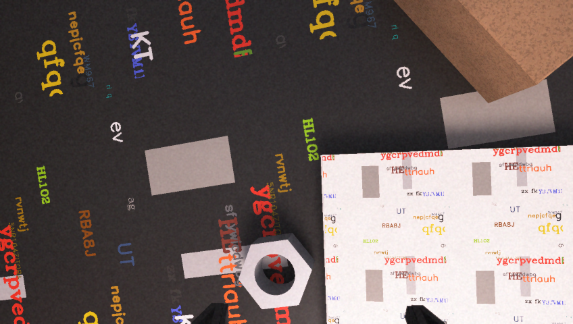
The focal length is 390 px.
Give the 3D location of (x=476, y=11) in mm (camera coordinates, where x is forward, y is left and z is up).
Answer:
(169, -83, 66)

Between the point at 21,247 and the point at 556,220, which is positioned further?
the point at 21,247

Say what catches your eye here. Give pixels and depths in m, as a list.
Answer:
- nut (270, 289): 0.235 m

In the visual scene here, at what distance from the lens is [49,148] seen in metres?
0.27

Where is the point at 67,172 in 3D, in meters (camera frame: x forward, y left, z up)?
(0.270, 0.152, -0.007)

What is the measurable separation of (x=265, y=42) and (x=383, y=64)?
75 millimetres

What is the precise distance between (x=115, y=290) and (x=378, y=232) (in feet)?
0.60

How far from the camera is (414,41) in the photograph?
0.23m

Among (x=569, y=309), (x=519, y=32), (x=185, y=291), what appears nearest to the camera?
(x=519, y=32)

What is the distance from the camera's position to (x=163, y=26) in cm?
25.7

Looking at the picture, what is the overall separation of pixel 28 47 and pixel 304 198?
0.22m

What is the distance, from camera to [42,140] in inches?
10.72

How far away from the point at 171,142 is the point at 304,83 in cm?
9.6

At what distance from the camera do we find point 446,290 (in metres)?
0.22

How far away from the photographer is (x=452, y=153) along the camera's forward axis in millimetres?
216

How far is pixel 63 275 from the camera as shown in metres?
0.27

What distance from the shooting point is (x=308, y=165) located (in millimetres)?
243

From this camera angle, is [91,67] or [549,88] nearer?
[549,88]
